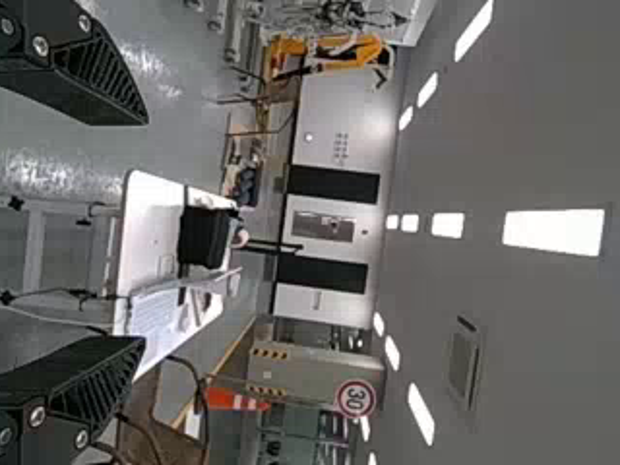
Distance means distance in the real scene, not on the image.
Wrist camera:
Pixel (607, 247) and pixel (316, 258) are 7.52 meters apart.
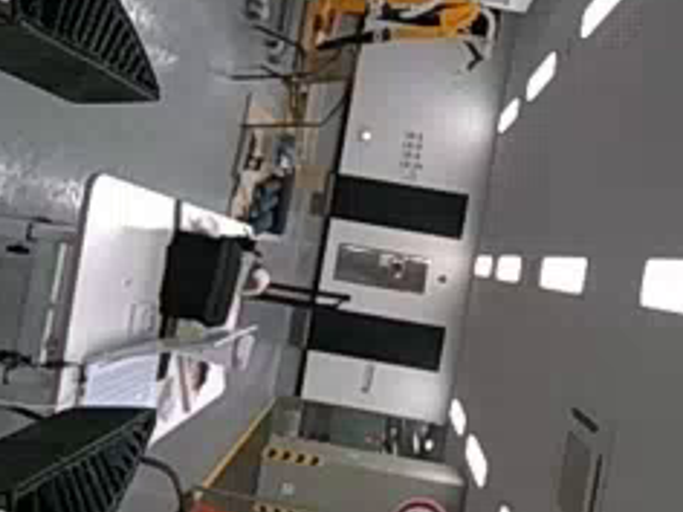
Pixel (588, 134) and pixel (426, 70) are 5.20 meters apart.
